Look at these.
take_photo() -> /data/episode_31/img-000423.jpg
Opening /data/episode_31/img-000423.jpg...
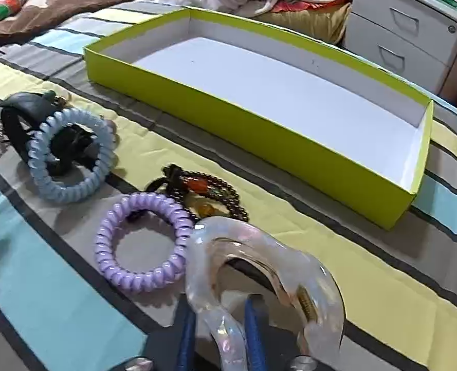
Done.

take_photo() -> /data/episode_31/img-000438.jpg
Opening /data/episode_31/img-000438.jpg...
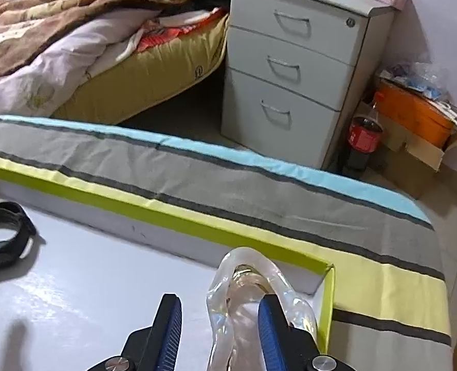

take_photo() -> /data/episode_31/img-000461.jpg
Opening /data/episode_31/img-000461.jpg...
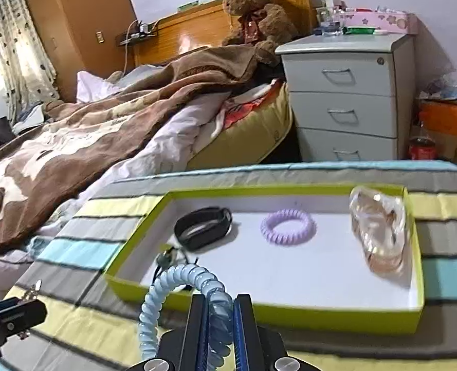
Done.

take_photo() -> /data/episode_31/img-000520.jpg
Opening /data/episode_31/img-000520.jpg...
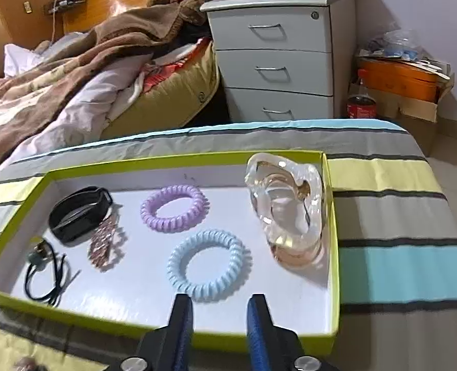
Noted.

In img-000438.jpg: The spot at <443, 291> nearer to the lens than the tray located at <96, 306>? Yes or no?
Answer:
no
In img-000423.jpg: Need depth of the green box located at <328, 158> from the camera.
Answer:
169mm
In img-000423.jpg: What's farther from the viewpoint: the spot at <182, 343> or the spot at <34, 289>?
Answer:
the spot at <34, 289>
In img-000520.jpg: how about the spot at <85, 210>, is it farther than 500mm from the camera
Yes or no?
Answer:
no
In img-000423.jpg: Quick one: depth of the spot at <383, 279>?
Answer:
151mm
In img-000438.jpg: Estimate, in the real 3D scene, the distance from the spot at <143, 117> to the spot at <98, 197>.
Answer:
979mm
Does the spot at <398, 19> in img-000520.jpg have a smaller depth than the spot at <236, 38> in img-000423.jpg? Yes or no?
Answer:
no
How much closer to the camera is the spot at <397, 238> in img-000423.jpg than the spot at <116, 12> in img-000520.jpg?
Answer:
1429mm
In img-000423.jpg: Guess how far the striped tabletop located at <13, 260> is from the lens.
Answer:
140mm
